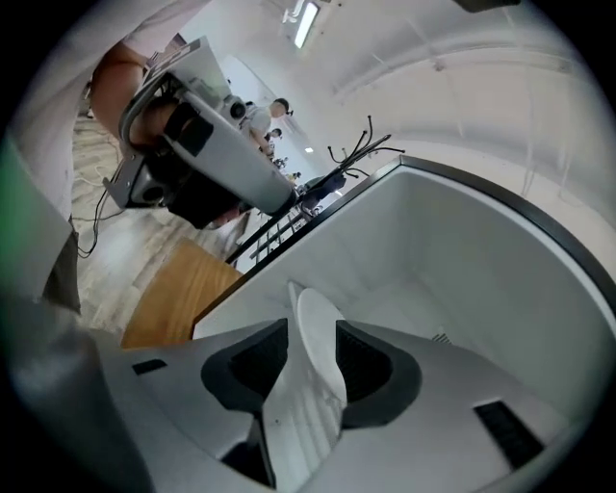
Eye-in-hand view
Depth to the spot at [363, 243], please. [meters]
0.187 m.

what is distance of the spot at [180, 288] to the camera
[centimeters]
26.1 cm.

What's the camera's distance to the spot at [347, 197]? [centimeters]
16.5 cm.

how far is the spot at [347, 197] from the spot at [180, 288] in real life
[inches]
15.1 in.

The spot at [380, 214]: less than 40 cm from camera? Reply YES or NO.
YES.

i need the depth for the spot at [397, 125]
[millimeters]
1891 mm.

